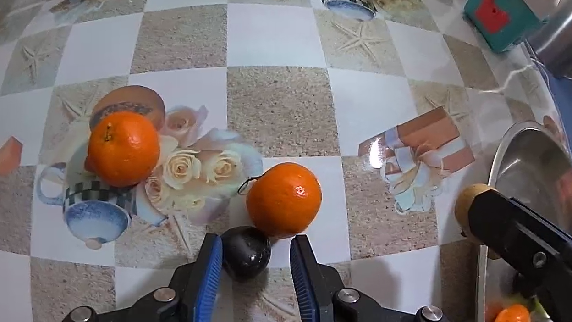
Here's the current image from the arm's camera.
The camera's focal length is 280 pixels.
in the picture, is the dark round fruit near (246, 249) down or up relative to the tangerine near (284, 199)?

down

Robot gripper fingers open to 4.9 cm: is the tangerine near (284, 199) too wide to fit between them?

no

